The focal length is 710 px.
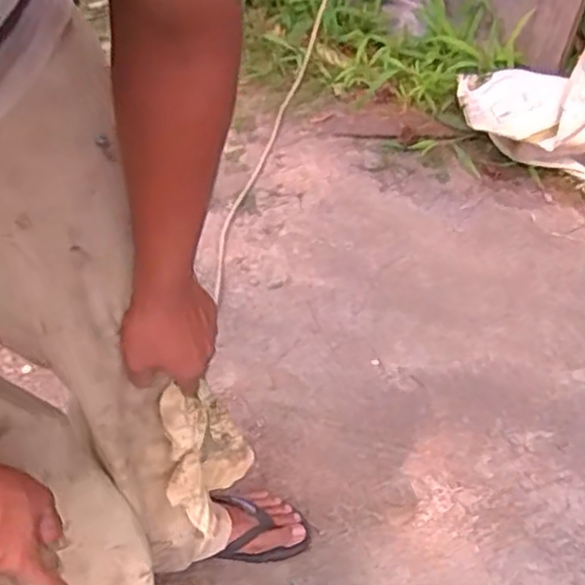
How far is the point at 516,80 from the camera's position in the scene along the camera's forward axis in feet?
5.000

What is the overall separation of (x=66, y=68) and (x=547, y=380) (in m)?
0.983

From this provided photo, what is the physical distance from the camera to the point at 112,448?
29.22 inches

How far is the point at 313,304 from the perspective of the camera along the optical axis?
1412 mm

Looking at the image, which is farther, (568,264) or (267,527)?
(568,264)

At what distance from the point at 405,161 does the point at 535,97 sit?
0.328 metres

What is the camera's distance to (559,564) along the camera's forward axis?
1.015 meters

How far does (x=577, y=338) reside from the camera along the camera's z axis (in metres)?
1.298

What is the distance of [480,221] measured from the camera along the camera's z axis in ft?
5.110

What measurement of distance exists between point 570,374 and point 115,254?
3.024 feet

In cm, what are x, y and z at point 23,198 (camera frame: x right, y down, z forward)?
(-19.5, -6.6, 56.4)

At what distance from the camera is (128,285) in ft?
2.169

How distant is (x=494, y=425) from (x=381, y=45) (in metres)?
1.133

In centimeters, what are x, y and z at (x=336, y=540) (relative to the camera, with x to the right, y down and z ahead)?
(6.9, 38.7, 107.0)

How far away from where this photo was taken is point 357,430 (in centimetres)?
121.3

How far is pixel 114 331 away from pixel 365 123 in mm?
1262

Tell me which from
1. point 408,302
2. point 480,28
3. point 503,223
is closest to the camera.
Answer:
point 408,302

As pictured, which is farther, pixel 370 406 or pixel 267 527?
pixel 370 406

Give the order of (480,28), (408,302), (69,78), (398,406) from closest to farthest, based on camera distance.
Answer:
(69,78) < (398,406) < (408,302) < (480,28)

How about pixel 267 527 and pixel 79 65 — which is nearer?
pixel 79 65

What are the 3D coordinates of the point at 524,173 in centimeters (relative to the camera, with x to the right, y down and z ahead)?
(54.1, -27.4, 162.3)

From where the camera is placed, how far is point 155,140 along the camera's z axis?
502 millimetres

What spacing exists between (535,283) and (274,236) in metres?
0.565
